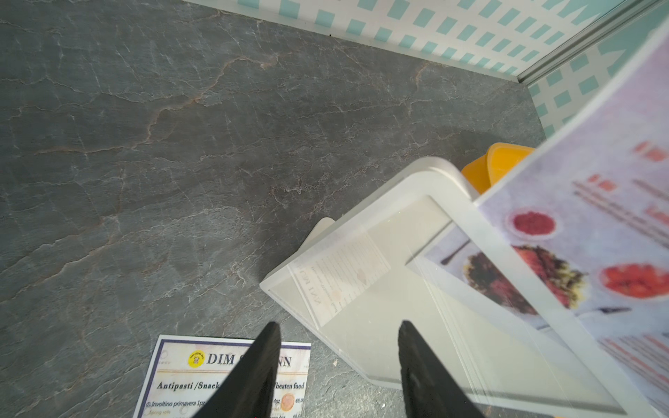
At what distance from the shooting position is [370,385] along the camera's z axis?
0.27 m

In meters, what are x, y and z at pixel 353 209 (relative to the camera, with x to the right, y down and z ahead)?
(0.009, 0.004, 0.127)

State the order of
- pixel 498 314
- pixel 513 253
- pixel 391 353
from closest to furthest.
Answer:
pixel 513 253 → pixel 498 314 → pixel 391 353

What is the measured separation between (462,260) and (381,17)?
0.45m

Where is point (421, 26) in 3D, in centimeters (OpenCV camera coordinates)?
(16.0, -31.4, 44.4)

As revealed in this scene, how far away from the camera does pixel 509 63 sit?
59.9 cm

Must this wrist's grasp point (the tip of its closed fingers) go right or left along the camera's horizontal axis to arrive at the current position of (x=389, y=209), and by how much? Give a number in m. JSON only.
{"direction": "right", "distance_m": 0.024}

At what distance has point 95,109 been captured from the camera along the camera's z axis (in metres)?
0.22

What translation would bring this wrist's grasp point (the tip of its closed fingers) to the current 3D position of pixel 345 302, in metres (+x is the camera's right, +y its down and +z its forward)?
(0.006, 0.020, 0.081)

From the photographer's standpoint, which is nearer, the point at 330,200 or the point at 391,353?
the point at 391,353

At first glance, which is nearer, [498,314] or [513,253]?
[513,253]

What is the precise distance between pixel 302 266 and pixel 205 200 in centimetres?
14.1

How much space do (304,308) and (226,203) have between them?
5.18 inches

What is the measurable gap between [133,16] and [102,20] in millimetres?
28

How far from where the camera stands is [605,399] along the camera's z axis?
0.384 ft

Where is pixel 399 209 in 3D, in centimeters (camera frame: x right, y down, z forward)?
(2.8, 0.3, 10.5)

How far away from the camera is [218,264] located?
0.770ft

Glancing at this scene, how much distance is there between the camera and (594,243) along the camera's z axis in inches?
3.10

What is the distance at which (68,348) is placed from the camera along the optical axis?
18.0 centimetres

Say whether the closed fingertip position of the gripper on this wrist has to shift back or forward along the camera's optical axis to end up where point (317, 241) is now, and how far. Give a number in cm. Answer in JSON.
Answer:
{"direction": "forward", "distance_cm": 5.4}

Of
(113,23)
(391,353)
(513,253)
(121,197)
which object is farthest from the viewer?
(113,23)

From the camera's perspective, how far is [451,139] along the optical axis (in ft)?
1.43

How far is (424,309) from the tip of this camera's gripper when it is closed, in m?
0.07

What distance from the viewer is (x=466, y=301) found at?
12.3 cm

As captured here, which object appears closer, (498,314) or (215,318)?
(498,314)

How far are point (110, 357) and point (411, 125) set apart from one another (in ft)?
1.46

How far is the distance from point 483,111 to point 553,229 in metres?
0.52
